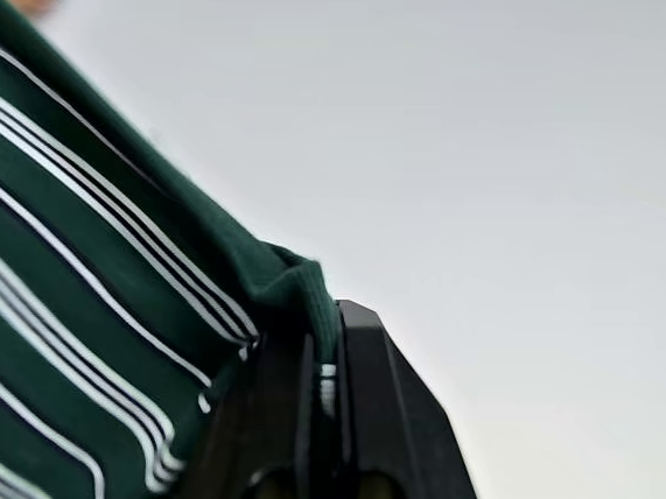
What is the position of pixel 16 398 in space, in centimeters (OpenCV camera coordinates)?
(-9.2, 4.3, 9.9)

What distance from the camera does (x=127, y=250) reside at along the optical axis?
0.10 metres

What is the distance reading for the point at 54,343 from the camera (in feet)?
0.33

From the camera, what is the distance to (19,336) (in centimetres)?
10.1

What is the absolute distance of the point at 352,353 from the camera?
6.6 cm

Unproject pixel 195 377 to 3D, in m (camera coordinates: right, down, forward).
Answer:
(-0.036, 0.034, 0.091)

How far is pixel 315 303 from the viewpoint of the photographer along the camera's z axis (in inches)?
2.86

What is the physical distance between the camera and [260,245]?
82 millimetres

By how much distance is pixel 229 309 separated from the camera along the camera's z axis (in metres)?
0.09

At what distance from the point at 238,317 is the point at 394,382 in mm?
47

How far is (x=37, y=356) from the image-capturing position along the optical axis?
10.0cm

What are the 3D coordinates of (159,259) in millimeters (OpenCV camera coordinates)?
(-47, 3, 95)

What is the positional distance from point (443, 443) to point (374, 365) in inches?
0.65

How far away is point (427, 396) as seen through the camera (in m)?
0.06
